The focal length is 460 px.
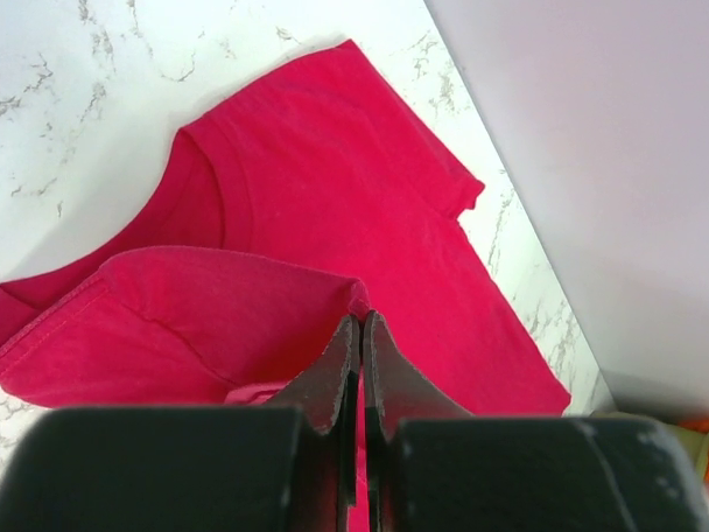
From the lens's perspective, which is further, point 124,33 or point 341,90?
point 341,90

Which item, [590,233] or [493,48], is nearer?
[493,48]

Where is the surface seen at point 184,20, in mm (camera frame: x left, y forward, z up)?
(110, 299, 160)

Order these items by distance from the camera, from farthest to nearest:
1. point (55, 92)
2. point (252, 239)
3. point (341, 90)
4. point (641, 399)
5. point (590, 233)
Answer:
point (641, 399) > point (590, 233) > point (341, 90) > point (252, 239) > point (55, 92)

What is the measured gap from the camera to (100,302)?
26.0 cm

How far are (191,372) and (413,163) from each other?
0.267 meters

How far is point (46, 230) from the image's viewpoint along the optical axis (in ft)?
0.854

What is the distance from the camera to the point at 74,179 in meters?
0.267

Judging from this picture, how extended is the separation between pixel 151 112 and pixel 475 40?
0.315m

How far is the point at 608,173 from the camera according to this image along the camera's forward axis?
1.537 feet

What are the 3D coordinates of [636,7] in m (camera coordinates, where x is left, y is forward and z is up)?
(-0.216, 0.343, 0.199)

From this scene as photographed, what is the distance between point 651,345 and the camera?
0.646 meters

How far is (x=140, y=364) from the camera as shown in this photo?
274 millimetres

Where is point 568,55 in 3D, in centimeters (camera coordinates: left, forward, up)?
(-19.1, 40.0, 18.8)

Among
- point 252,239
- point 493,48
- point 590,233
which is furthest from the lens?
point 590,233

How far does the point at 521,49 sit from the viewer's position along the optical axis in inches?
16.61

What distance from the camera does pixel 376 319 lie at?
141 mm

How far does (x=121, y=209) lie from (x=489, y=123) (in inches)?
15.42

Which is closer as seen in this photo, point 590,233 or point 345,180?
point 345,180

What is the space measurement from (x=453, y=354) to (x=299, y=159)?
279 mm

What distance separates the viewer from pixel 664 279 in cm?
53.4

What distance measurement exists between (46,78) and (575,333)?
713mm

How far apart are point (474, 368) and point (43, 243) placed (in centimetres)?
43.8
